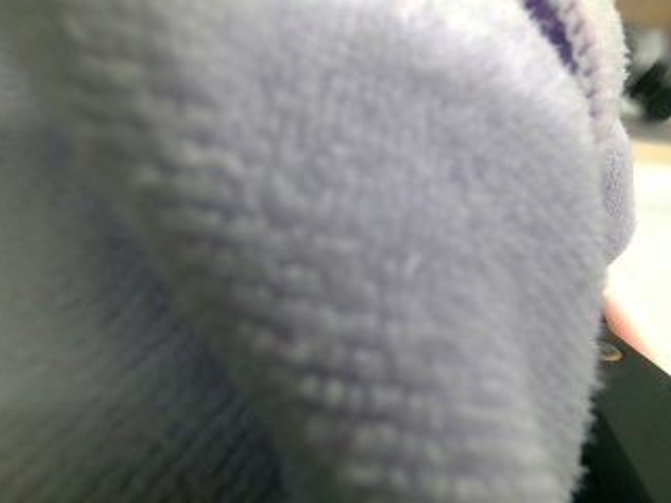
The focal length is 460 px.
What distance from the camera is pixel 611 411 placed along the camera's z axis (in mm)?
66

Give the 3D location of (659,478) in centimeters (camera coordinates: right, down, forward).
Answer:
(3.9, 2.8, 5.5)

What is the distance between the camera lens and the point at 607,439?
0.203 ft

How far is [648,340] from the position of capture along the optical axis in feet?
0.89

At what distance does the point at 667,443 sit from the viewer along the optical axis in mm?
61

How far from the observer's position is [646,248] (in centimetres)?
33.6

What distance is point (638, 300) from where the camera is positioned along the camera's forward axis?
0.29 meters

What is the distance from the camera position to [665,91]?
2086mm

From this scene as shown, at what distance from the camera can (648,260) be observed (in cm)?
32.6

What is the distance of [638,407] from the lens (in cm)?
6.7
